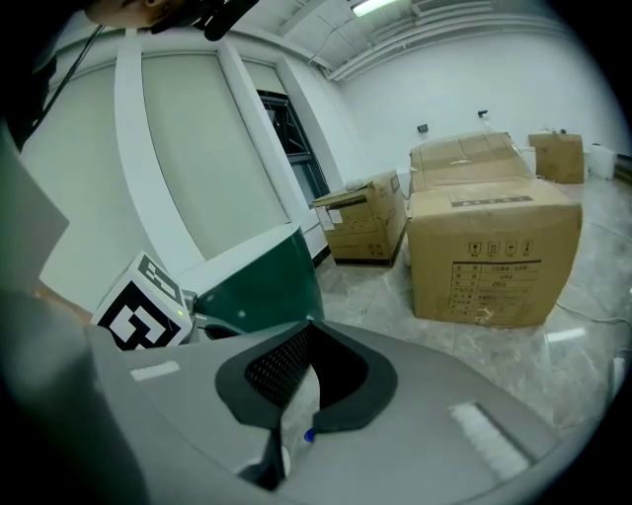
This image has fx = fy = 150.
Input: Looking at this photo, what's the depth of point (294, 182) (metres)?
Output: Around 1.14 metres.
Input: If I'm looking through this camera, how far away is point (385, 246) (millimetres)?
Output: Around 826 millimetres.
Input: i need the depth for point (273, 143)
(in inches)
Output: Around 39 inches.
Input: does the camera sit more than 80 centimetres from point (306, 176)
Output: Yes.
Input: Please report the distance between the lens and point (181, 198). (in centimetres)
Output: Around 72 centimetres.
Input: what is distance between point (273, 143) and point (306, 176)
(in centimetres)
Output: Around 79 centimetres.
